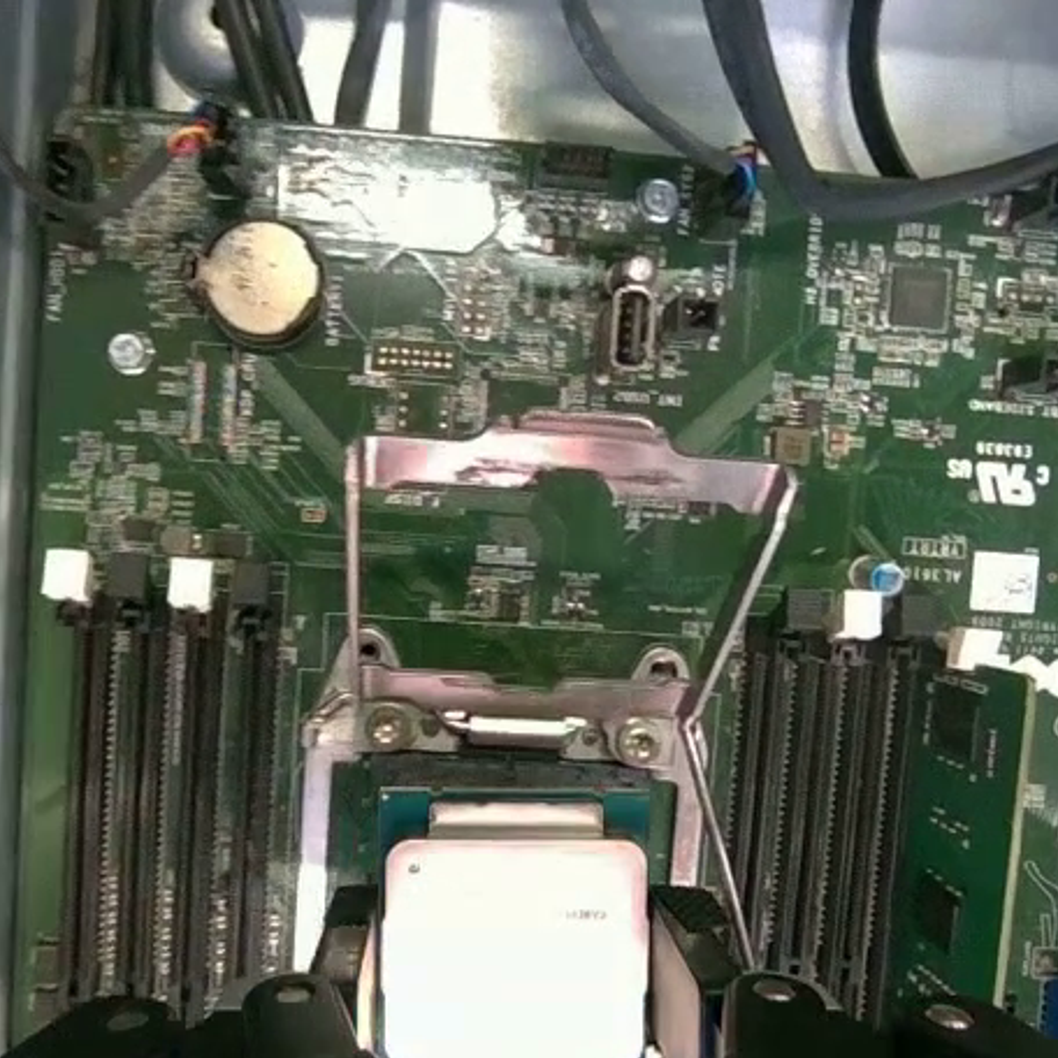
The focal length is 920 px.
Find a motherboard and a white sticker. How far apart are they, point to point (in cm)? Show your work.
Motherboard: pixel (472, 465), depth ≈ 12.5 cm
White sticker: pixel (1003, 578), depth ≈ 18.0 cm
Gap in the image plane ≈ 10.7 cm
Depth gap = 18.0 - 12.5 = 5.5 cm
Distance = √(gap in the image plane² + depth gap²) = √(10.7² + 5.5²) = 12.0 cm
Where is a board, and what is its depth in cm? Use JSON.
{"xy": [868, 358], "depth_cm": 17.6}
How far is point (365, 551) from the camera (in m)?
0.17
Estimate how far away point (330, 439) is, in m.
0.17
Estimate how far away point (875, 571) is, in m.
0.17
